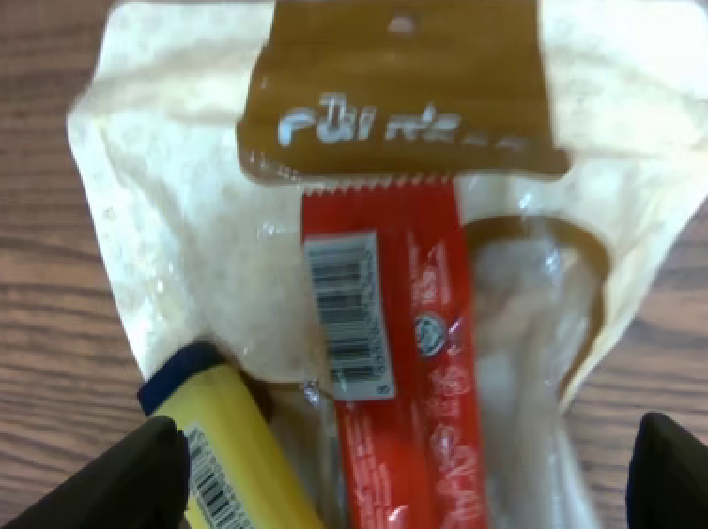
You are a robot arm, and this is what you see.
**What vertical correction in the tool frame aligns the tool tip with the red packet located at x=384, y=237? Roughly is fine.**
Up by 2cm.

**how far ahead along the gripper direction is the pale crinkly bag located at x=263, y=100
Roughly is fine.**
6cm.

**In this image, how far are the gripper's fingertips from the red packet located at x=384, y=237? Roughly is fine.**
4cm.

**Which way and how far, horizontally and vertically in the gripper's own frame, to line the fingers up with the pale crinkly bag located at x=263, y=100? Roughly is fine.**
Left by 3cm, up by 4cm.

